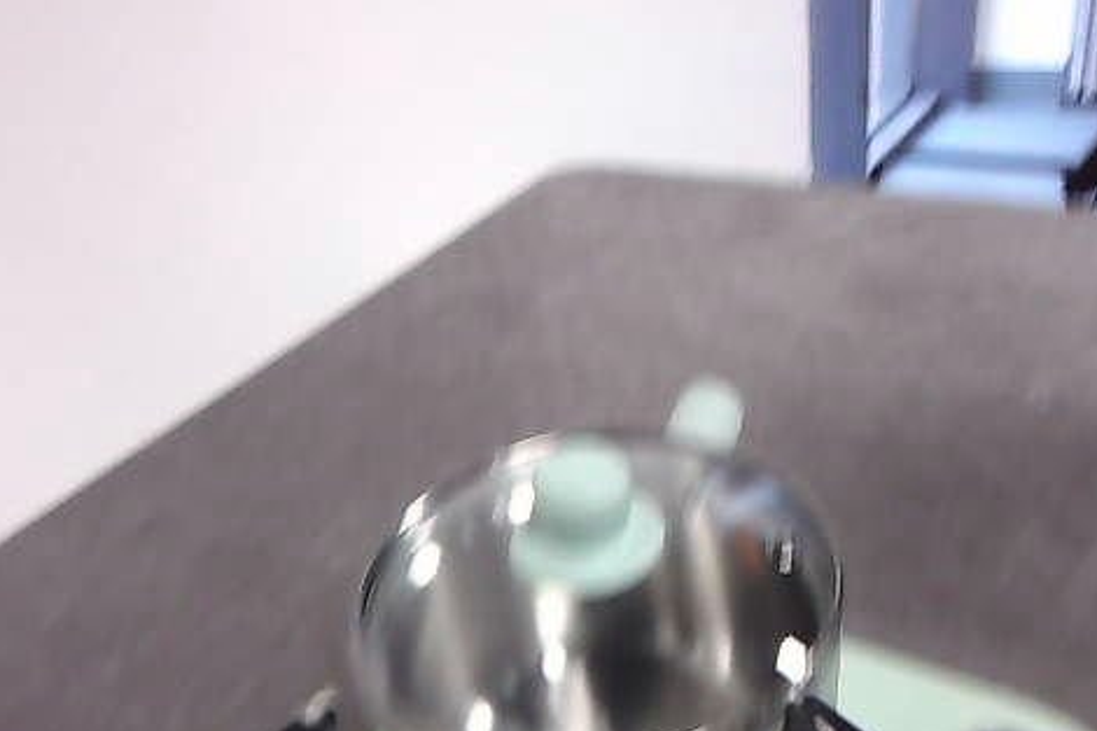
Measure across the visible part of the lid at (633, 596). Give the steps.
Actual span ~ 15.1 cm
Opposite edges: (360, 688), (823, 534)
Span in pixels = sqrt((823 - 360)**2 + (688 - 534)**2) = 488 px
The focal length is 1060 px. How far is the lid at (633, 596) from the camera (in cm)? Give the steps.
Distance = focal length * actual span / span in pixels = 1060 * 15.1 / 488 = 32.8 cm
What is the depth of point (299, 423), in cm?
73.6
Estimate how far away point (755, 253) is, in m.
0.854
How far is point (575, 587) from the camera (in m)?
0.323
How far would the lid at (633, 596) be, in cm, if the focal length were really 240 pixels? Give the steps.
Distance = focal length * actual span / span in pixels = 240 * 15.1 / 488 = 7.4 cm
